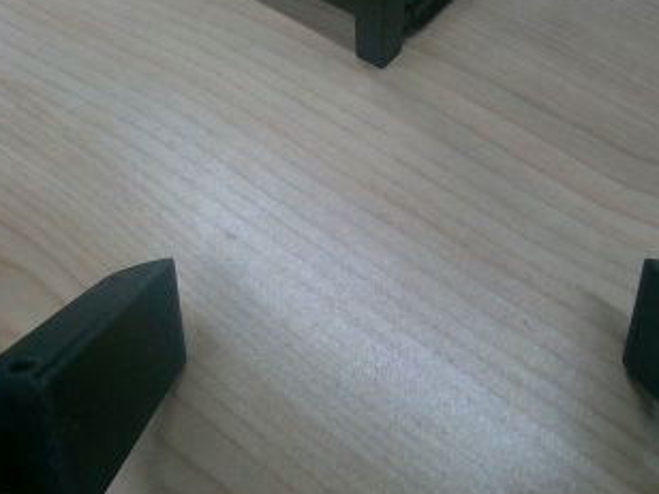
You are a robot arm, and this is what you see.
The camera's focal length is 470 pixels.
How far is the shelf leg at pixel [379, 22] from where the picture was taken? Reply in plain English.
Answer: Somewhere near 13.1 centimeters.
Estimate how far pixel [379, 125] lies from the shelf leg at pixel [379, 22] in the physical scene. Reply in plain English.
Answer: Approximately 2.9 centimeters.
Depth reading at pixel [157, 135]? Reply in plain English.
Answer: Roughly 14.1 centimeters.
Q: distance between pixel [268, 163] and pixel [262, 110]? Reply in plain English.
Answer: Looks like 2.0 centimeters.
camera-to-pixel [268, 163] minus camera-to-pixel [217, 373]? Reply in plain English.
Answer: About 2.5 centimeters.
Work out how far pixel [157, 135] is from pixel [311, 242]. Reply in plain English.
Answer: Roughly 6.0 centimeters in a straight line.
Of pixel [262, 110] and pixel [311, 242], which lies nearer to the camera? Reply in plain English.
Answer: Pixel [311, 242], it seems.
